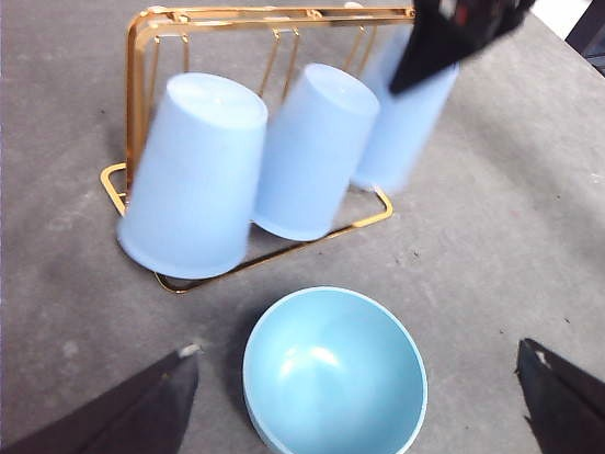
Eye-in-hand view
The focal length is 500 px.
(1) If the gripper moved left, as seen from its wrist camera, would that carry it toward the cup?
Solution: yes
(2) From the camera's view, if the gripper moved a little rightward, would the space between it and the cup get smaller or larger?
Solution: larger
